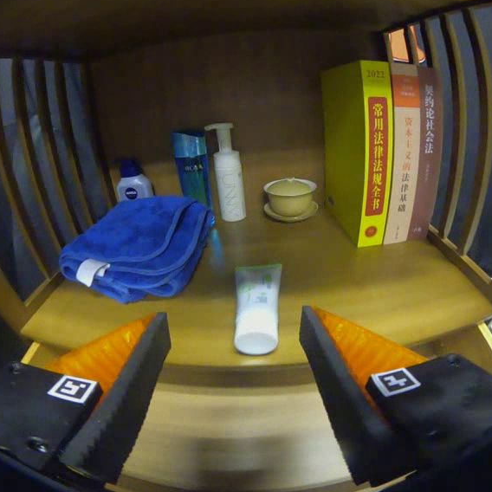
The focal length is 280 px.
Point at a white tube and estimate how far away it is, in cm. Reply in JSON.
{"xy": [257, 308], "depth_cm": 23.6}
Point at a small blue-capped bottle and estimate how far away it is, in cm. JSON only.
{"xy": [132, 182], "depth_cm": 46.4}
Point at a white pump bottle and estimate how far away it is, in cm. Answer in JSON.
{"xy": [229, 173], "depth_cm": 44.5}
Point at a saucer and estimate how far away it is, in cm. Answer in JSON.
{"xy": [293, 219], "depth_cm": 43.9}
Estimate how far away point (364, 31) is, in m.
0.345
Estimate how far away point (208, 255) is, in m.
0.384
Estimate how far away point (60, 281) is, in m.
0.335
